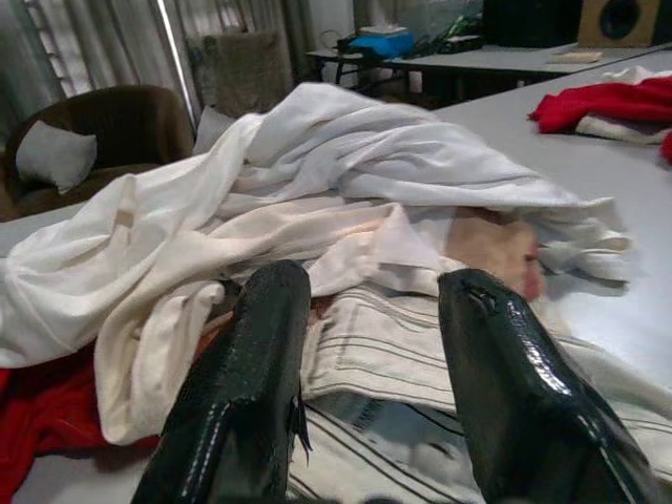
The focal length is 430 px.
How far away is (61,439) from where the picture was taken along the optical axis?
0.813ft

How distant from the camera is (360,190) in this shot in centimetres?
33.0

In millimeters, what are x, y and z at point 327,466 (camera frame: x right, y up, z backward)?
(-7, -100, -200)

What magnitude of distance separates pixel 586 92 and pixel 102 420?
764mm

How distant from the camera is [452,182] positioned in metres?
0.333

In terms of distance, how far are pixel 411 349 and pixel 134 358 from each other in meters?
0.149

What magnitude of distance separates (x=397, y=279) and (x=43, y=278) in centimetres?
21.0

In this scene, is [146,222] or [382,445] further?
[146,222]

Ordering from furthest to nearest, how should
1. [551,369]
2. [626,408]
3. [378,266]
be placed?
[378,266] → [626,408] → [551,369]

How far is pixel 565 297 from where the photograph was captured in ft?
1.071

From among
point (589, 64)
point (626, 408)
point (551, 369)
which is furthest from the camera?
point (589, 64)

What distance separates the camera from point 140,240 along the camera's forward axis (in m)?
0.276

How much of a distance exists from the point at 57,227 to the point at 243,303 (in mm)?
275

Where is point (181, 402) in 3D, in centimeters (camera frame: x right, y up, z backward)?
(-2.3, -2.2, -6.2)

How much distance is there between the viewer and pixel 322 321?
0.256 meters

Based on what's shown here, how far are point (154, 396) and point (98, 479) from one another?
0.219 feet

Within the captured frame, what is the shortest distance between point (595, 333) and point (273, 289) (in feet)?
0.925

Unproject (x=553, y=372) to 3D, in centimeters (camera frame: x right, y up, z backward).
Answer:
(3.1, -1.8, -6.4)

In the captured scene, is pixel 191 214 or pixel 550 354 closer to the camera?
pixel 550 354

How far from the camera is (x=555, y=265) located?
1.159 ft

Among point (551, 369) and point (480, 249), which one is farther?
point (480, 249)

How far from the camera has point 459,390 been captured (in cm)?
9.0

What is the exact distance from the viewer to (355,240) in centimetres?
29.1
